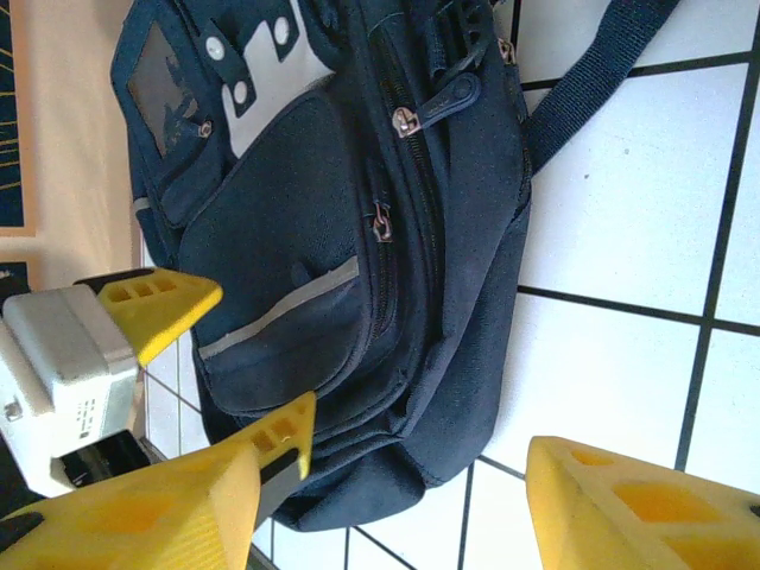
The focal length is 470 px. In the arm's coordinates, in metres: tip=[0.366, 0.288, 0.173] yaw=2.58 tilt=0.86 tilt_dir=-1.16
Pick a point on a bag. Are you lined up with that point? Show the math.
Bag: pixel (322, 238)
Spot straight below the gripper: (636, 355)
Offset right in the image ≈ -0.128 m
Offset up in the image ≈ 0.057 m
Image right, in the arm's axes = (cos(yaw), sin(yaw)) = (cos(2.58), sin(2.58)) = (-0.846, 0.533)
Image up, in the arm's axes = (-sin(yaw), cos(yaw)) = (-0.533, -0.846)
Move = offset right × image right + offset up × image up = -0.128 × (-0.846, 0.533) + 0.057 × (-0.533, -0.846) = (0.078, -0.116) m
New position = tip + move = (0.366, 0.288) + (0.078, -0.116) = (0.444, 0.172) m
Length of the move = √(0.078² + (-0.116)²) = 0.140 m
Lined up (within 0.02 m)? 0.140 ≥ 0.02, so no
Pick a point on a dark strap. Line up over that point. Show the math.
Dark strap: pixel (594, 71)
Spot straight below the gripper: (636, 355)
Offset right in the image ≈ -0.011 m
Offset up in the image ≈ 0.122 m
Image right, in the arm's axes = (cos(yaw), sin(yaw)) = (cos(2.58), sin(2.58)) = (-0.846, 0.533)
Image up, in the arm's axes = (-sin(yaw), cos(yaw)) = (-0.533, -0.846)
Move = offset right × image right + offset up × image up = -0.011 × (-0.846, 0.533) + 0.122 × (-0.533, -0.846) = (-0.056, -0.109) m
New position = tip + move = (0.366, 0.288) + (-0.056, -0.109) = (0.310, 0.179) m
Length of the move = √((-0.056)² + (-0.109)²) = 0.123 m
Lined up already (within 0.02 m)? 0.123 ≥ 0.02, so no
